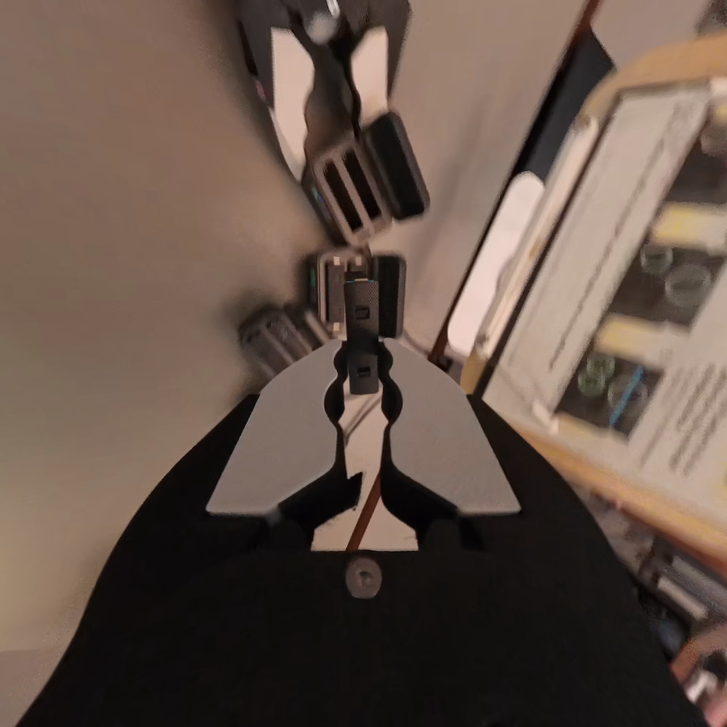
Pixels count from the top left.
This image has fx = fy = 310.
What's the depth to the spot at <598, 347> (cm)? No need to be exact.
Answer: approximately 24 centimetres
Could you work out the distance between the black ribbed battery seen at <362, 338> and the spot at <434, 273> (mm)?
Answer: approximately 253 millimetres
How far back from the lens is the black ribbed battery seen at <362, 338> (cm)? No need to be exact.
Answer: approximately 14 centimetres
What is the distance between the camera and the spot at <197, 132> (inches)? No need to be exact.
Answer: approximately 10 inches
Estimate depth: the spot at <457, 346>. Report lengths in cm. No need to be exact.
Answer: approximately 40 centimetres
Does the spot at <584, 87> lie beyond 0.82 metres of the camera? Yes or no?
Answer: no
